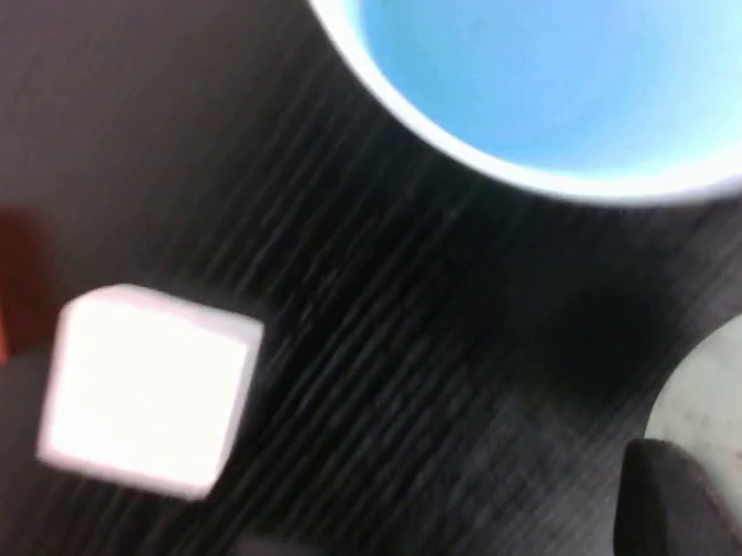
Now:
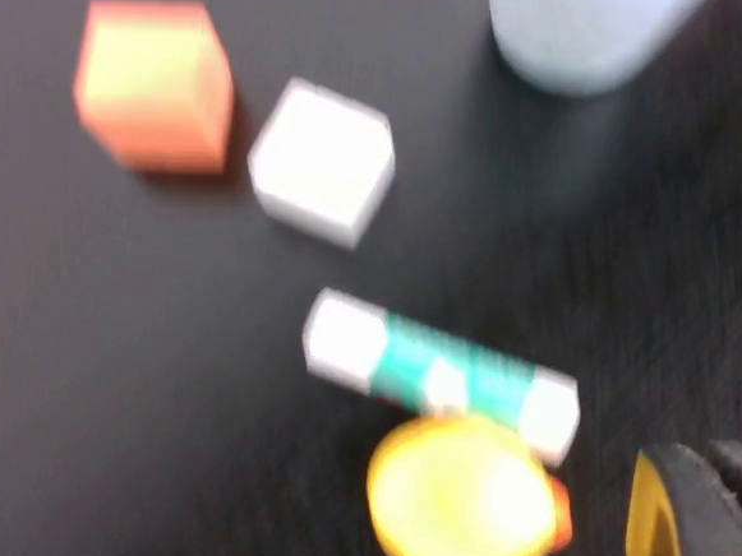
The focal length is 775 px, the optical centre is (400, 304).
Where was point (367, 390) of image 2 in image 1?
out of view
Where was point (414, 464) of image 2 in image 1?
out of view
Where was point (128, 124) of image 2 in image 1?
out of view
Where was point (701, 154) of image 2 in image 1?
[703, 286]
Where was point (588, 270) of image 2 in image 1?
[563, 483]
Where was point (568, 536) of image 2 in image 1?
out of view
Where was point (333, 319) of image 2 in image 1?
out of view
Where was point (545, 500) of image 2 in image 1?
out of view
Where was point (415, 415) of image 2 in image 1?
out of view
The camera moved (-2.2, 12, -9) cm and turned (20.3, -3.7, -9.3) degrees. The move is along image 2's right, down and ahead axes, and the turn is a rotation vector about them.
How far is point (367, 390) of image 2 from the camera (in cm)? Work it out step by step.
In image 1: out of view, so can't triangulate
Depth by eye ~ 23.2 cm
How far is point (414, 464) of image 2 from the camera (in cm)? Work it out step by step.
In image 1: out of view, so can't triangulate
Depth by eye ~ 20.2 cm
